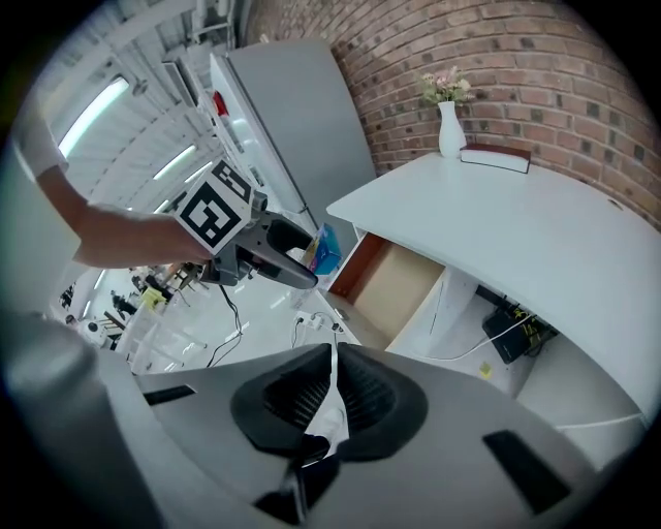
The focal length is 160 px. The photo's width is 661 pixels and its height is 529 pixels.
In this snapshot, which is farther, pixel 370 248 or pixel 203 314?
pixel 203 314

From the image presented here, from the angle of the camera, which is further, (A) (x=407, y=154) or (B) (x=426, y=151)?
(A) (x=407, y=154)

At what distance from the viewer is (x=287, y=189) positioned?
27.90 inches

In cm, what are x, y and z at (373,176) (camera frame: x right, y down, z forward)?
(26.2, -58.3, 89.8)

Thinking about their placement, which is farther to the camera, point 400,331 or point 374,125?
point 374,125

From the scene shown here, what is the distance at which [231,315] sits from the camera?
158.9 centimetres

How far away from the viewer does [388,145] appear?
74.1 centimetres

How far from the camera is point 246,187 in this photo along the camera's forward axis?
0.16 m

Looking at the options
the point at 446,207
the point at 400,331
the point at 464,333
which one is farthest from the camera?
the point at 464,333

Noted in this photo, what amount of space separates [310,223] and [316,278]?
2.209 feet

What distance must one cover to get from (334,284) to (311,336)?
26.65 inches

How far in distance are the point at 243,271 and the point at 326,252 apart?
125 millimetres

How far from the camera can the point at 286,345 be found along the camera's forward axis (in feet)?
3.58

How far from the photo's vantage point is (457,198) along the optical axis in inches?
10.76

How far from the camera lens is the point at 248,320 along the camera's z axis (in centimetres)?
142.7

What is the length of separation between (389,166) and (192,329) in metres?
2.99

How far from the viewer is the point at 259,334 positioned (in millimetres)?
1257

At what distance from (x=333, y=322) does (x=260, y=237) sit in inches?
39.35

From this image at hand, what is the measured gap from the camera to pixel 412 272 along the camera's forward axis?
46.2cm

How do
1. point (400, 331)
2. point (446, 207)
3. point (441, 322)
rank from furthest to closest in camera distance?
1. point (441, 322)
2. point (400, 331)
3. point (446, 207)

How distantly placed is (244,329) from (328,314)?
3.022 ft

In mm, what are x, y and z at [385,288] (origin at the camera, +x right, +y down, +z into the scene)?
(180, 73, 510)

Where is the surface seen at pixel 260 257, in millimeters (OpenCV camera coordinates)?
(-86, -11, 178)
